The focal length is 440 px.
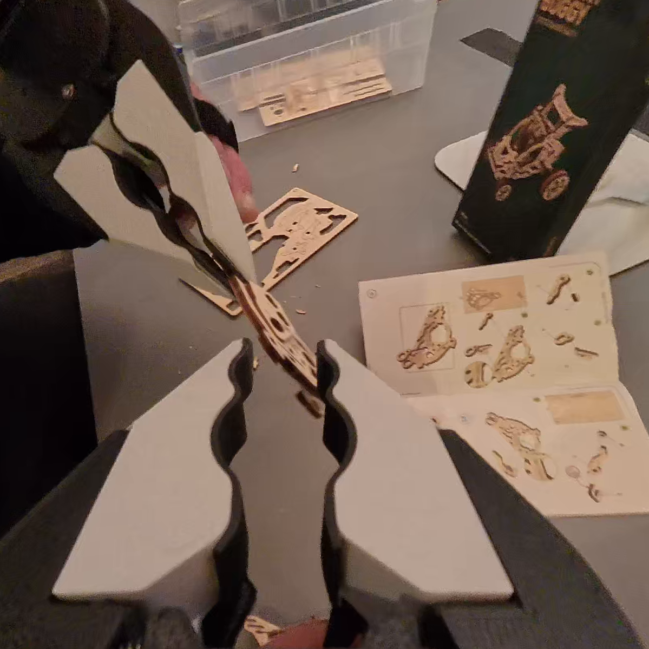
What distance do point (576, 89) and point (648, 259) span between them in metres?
0.156

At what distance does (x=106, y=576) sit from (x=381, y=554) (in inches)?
1.64

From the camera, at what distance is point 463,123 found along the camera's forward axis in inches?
21.35

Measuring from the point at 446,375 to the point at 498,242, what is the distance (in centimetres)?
12.7

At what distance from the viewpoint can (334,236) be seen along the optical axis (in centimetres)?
44.1

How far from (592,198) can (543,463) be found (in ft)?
0.846

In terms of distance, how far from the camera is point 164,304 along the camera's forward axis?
412 mm

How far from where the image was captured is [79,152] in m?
0.199

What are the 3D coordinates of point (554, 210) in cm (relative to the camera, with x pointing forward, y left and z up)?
(32.3, -15.2, 7.1)

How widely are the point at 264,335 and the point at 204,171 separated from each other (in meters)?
0.076

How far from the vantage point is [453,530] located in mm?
70

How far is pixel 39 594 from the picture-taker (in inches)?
2.11

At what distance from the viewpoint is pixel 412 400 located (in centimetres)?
31.2

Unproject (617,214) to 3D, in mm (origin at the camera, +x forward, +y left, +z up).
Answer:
(407, -243, 85)

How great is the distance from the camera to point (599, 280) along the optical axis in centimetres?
31.7

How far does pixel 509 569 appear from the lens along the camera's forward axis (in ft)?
0.211

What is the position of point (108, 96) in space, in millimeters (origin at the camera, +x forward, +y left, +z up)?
(204, 98, 99)
